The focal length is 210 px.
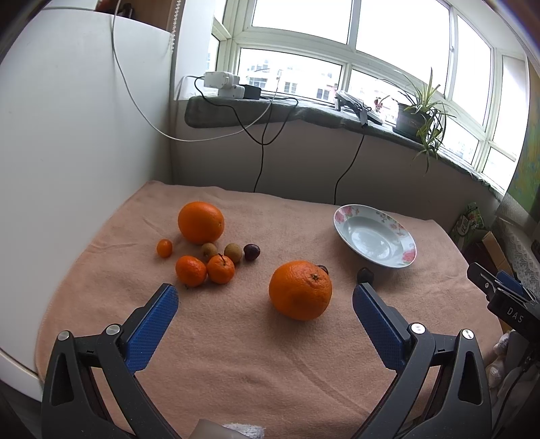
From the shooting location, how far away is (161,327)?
0.277 ft

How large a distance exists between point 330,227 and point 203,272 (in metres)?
0.255

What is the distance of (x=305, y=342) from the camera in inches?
8.03

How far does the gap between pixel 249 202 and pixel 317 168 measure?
0.816ft

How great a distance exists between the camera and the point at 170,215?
0.357 metres

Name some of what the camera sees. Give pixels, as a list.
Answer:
- dark fruit [324,268]

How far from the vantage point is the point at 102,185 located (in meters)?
0.276

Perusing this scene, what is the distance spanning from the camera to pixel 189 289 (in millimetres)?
242

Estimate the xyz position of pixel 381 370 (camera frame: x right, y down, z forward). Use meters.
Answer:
(0.135, 0.172, 0.171)

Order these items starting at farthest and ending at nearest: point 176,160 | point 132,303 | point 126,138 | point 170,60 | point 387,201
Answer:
point 387,201 → point 176,160 → point 170,60 → point 126,138 → point 132,303

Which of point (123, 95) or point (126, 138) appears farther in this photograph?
point (126, 138)

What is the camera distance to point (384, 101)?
997mm

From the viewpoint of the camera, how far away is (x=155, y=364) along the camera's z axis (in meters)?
0.154

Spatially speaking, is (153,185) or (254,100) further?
(254,100)

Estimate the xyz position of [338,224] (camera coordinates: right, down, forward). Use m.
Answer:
(0.131, 0.000, 0.357)

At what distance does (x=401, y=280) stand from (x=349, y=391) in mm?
218

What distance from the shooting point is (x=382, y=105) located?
3.292 feet

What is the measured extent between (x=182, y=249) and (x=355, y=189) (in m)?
0.518
